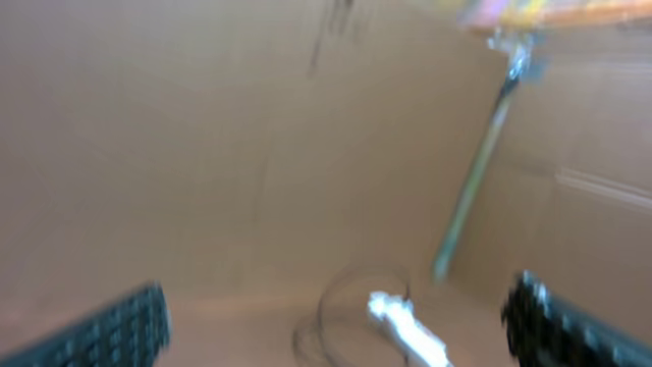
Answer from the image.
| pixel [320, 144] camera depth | 75 cm |
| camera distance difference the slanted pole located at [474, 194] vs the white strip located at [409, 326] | 37 cm |
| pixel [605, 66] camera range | 84 cm |
